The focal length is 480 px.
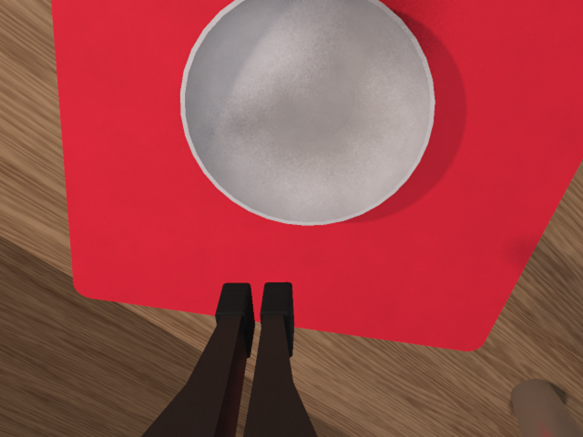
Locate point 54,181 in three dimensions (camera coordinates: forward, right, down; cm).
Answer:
(42.4, -20.2, -3.2)

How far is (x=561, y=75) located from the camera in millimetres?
356

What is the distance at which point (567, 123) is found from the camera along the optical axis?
1.231ft

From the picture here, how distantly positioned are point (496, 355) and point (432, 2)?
376mm

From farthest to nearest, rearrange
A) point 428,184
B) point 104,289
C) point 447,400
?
1. point 447,400
2. point 104,289
3. point 428,184

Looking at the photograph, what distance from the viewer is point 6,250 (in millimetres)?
1497

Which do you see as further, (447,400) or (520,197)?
(447,400)

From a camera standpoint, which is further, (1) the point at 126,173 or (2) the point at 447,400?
(2) the point at 447,400

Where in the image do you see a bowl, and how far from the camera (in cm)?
(307, 106), 37.4 cm

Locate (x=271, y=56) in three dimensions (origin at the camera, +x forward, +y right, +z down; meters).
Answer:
(0.355, -0.015, -0.119)

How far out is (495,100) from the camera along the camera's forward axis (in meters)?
0.368

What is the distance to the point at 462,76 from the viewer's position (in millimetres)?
360

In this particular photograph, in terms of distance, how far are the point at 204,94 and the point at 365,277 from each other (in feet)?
0.759

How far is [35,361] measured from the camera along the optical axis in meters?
1.750

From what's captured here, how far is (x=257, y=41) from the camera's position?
0.343 metres

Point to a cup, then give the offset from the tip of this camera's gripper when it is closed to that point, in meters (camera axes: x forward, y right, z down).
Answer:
[542, 411], offset (0.333, 0.277, 0.177)

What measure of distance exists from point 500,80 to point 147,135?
283 mm

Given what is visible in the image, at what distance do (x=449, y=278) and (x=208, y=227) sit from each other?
237mm

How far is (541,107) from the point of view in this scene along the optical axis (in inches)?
14.56
